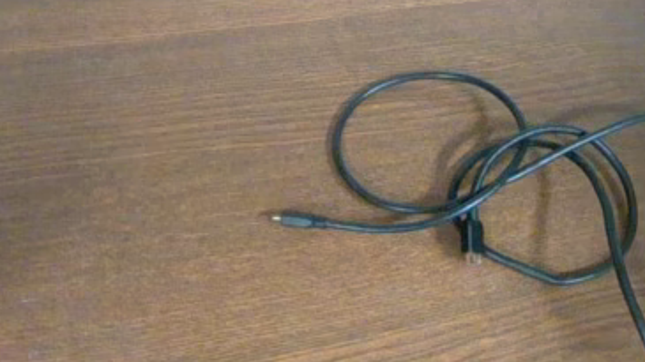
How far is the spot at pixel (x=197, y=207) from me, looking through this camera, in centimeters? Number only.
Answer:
37.7
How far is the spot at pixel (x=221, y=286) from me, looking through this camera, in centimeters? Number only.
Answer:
35.1
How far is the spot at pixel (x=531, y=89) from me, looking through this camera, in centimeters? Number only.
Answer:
41.0
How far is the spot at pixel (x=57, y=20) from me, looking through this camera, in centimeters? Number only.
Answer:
45.1
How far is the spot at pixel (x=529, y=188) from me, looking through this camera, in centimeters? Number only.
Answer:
37.4
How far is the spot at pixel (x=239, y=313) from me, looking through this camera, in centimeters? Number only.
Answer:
34.3
